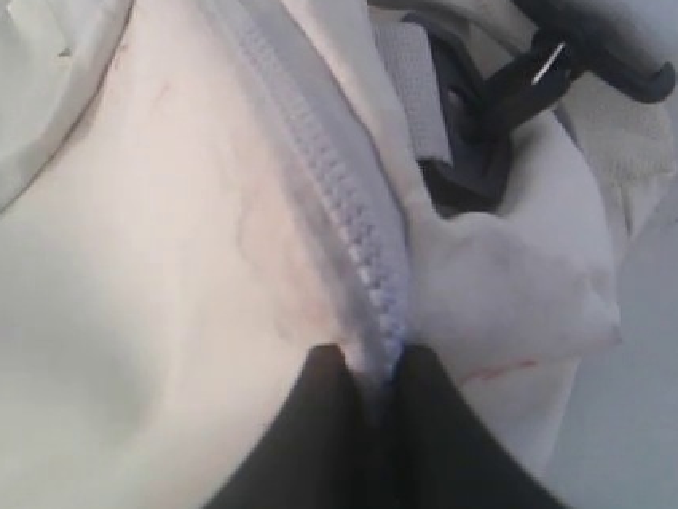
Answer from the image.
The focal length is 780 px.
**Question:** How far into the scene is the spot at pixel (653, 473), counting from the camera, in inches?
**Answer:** 9.7 inches or so.

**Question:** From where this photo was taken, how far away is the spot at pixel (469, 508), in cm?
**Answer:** It's 7.6 centimeters away.

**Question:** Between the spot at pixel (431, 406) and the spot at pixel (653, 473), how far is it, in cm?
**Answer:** My estimate is 17.9 centimeters.

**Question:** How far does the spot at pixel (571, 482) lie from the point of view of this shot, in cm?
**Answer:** I'd say 25.2 centimeters.

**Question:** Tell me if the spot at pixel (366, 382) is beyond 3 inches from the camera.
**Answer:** yes

